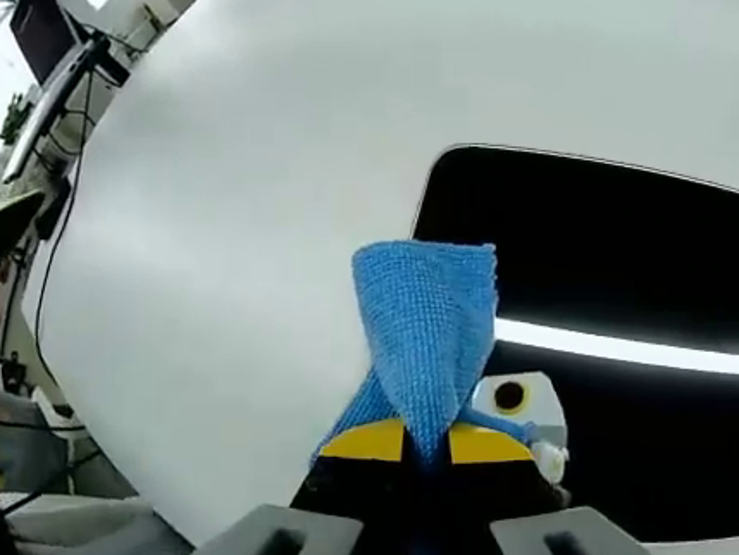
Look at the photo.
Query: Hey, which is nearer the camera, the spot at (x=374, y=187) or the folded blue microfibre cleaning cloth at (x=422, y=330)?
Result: the folded blue microfibre cleaning cloth at (x=422, y=330)
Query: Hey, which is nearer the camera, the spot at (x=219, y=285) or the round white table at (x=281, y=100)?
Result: the spot at (x=219, y=285)
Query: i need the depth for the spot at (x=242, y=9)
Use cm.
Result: 36.3cm
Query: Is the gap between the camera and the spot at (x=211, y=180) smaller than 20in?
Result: yes
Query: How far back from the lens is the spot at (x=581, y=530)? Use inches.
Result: 1.8in
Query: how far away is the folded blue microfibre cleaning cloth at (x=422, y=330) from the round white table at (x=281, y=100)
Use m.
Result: 0.202m
